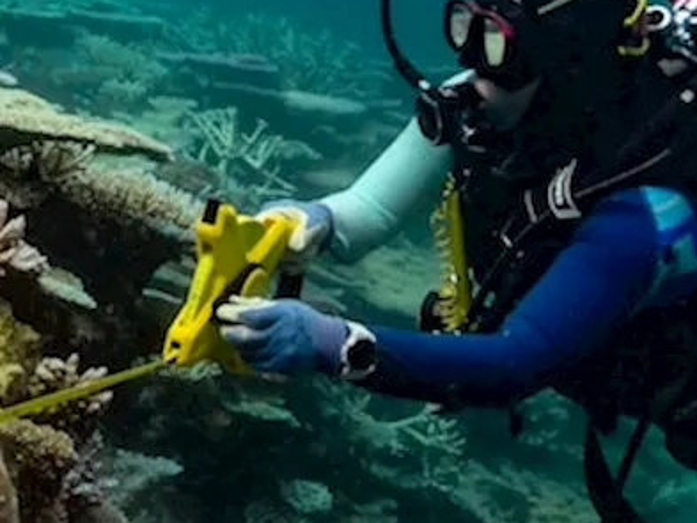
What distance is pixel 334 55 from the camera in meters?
23.8

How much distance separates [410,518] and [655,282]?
6003 mm

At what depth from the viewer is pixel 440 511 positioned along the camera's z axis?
933 centimetres

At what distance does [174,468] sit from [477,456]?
6.11 metres

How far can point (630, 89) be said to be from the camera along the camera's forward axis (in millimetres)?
3669

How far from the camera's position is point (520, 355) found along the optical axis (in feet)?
10.1

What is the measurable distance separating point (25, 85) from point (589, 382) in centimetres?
944

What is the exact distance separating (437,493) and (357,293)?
8.38ft

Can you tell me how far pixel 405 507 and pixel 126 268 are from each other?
16.6 ft

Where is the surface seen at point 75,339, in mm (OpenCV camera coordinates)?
(-933, 266, 4045)

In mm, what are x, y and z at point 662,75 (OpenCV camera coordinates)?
(920, -559, 3742)

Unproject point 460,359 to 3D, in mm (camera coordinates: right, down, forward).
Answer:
(258, 234, 2993)

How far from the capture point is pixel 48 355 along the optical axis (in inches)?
153

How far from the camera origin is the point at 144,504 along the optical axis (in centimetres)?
583

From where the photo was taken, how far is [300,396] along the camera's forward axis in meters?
7.85

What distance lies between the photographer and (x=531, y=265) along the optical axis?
12.0ft

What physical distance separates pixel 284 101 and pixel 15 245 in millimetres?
11941

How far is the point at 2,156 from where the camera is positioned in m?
4.31
